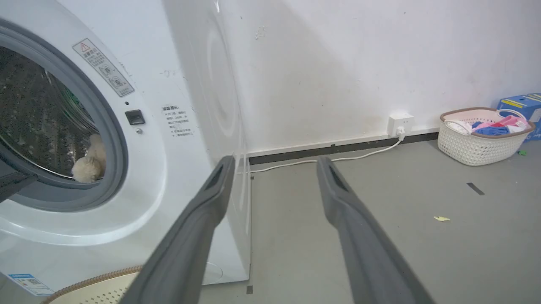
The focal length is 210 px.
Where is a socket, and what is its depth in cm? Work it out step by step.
Position in the image: (403, 119)
Edges: (387, 126), (413, 123)
Size in pixels = sqrt((413 - 387)^2 + (126 - 123)^2) = 26 px
True size: about 11.4 cm
Distance = focal length * true size / size in pixels = 210 * 11.4 / 26 = 92.1 cm
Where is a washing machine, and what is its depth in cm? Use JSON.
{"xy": [117, 71], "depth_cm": 27.2}
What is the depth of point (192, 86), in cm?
27.9
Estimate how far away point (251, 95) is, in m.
0.845
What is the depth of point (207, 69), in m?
0.368
